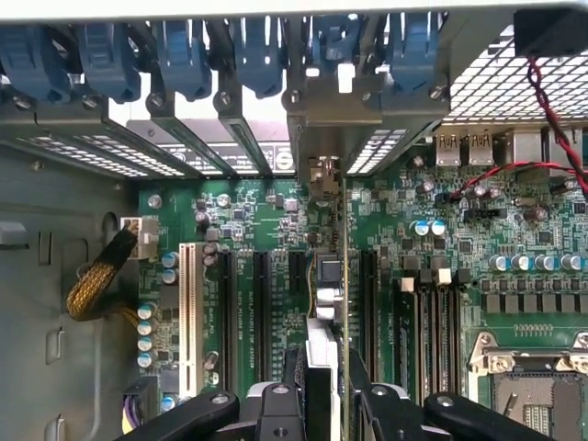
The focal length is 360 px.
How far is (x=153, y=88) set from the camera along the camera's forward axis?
0.349ft

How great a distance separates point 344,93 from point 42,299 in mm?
144

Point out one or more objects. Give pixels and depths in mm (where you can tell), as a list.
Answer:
- motherboard (257, 215): 216 mm
- gpu (332, 277)

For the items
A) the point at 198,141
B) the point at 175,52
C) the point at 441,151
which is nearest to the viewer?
the point at 175,52

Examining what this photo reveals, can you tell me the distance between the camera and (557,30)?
76 millimetres

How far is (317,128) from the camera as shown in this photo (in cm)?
11.2

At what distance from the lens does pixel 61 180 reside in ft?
0.52

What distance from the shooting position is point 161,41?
0.09 m

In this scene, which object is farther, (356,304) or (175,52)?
(356,304)

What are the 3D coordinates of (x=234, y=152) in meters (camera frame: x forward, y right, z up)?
(0.158, -0.025, 0.032)

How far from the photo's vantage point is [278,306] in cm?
21.4

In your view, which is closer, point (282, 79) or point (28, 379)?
point (282, 79)

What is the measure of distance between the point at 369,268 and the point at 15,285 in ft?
0.54

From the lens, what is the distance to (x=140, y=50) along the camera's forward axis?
102 millimetres

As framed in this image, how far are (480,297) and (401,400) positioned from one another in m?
0.14

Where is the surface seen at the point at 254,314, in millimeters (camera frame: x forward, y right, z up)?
(213, -23, -53)

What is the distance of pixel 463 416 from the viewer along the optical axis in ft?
0.30
